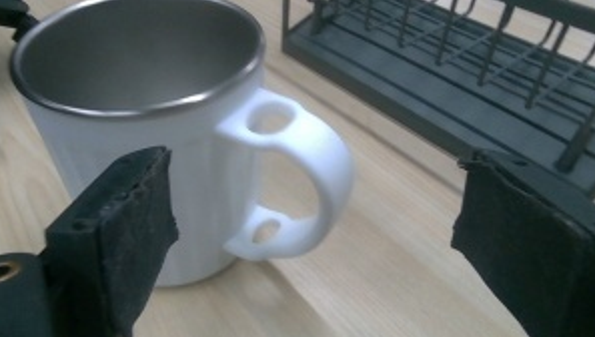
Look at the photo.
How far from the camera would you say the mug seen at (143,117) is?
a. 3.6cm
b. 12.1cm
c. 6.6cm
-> b
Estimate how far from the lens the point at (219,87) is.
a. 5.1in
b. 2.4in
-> a
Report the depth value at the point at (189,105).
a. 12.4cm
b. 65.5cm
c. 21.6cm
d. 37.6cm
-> a
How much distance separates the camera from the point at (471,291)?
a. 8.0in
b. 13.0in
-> a
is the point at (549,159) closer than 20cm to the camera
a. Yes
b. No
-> b
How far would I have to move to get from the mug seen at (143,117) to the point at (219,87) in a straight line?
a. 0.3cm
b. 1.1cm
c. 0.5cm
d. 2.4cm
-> d
